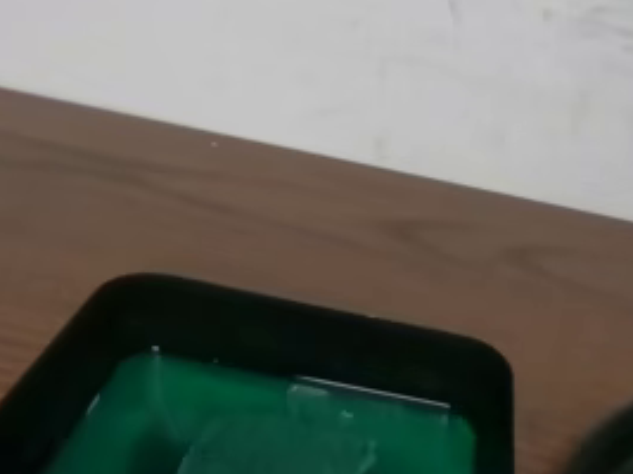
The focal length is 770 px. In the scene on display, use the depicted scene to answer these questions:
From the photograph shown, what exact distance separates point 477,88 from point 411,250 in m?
0.15

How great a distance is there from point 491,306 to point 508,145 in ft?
0.59

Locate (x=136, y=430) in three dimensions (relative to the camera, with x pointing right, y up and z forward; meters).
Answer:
(-0.075, -0.082, 0.335)

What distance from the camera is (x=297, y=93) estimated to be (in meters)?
0.61

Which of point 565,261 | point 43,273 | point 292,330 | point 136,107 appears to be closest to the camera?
point 292,330

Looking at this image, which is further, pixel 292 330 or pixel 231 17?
pixel 231 17

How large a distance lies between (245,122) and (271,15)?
87mm

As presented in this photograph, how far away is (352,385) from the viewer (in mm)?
364

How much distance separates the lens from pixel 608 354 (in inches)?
16.84

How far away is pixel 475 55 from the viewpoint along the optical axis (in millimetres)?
567

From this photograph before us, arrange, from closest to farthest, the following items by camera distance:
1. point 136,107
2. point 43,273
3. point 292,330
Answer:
point 292,330 < point 43,273 < point 136,107

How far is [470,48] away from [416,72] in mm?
44

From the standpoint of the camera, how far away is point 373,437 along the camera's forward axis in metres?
0.34

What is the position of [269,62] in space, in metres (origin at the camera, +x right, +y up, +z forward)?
(-0.033, 0.131, 0.607)

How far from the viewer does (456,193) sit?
60.0 cm

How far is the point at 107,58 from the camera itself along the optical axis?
635 mm

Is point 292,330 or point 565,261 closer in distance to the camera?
point 292,330

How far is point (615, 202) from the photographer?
1.941 ft

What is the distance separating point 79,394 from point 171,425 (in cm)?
4.0

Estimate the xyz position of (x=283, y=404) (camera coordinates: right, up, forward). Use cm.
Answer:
(-1.4, -7.7, 35.6)

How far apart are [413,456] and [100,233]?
0.25 meters

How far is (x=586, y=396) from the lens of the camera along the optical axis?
392 millimetres

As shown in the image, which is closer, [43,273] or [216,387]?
[216,387]
